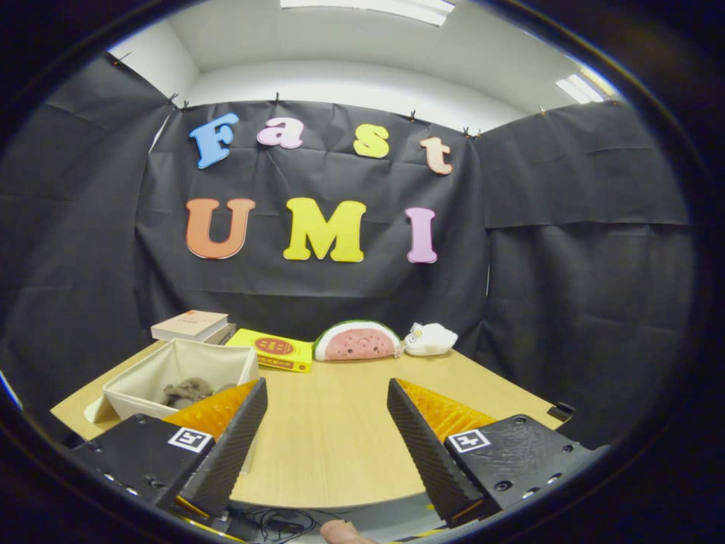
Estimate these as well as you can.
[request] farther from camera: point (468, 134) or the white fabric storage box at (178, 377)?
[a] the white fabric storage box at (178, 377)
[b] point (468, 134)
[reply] b
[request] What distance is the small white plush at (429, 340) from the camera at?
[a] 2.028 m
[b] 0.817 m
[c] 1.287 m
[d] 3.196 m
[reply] b
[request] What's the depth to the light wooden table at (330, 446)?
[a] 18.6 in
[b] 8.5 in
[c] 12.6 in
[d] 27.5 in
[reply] c
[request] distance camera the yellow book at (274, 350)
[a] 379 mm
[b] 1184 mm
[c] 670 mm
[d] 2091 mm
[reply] c
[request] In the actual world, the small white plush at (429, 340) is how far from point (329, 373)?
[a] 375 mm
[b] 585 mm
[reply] a
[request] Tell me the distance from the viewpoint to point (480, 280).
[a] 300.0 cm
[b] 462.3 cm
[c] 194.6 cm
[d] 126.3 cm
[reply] d
